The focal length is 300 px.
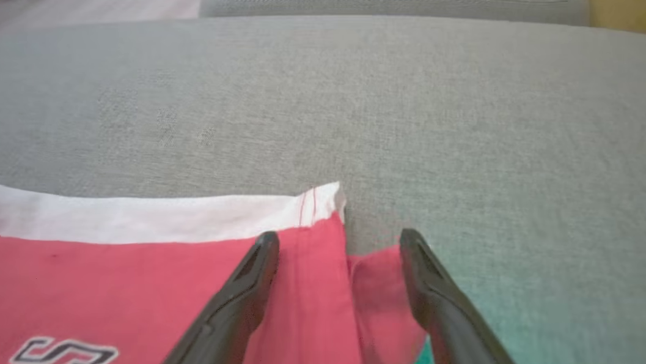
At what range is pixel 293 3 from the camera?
0.430m

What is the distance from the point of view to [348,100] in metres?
0.188

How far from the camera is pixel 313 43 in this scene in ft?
0.783

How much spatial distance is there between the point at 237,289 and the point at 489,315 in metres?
0.091

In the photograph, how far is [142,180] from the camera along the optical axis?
0.158 m

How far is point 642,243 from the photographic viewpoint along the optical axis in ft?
0.385

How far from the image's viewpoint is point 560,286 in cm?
11.0

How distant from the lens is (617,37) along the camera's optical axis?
0.230m

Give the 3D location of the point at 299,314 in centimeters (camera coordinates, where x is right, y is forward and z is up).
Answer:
(-0.8, 9.5, -4.3)

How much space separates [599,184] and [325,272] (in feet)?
0.458

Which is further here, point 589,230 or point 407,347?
point 589,230

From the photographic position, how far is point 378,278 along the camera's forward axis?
0.110m

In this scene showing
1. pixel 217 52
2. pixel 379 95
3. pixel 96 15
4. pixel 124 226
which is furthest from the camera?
pixel 96 15

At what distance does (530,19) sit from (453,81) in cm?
29.5

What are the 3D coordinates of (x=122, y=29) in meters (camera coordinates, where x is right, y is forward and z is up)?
(-0.183, 0.292, 0.139)

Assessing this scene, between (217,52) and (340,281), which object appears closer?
(340,281)

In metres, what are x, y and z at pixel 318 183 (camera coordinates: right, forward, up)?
(-0.002, 0.148, -0.001)

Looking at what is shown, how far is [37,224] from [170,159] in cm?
6.5

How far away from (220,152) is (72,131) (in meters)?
0.104

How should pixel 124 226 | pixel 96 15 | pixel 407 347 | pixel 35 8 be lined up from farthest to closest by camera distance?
pixel 35 8
pixel 96 15
pixel 124 226
pixel 407 347

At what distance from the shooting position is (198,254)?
0.404ft

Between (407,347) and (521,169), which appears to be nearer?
(407,347)

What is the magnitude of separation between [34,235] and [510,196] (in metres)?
0.218
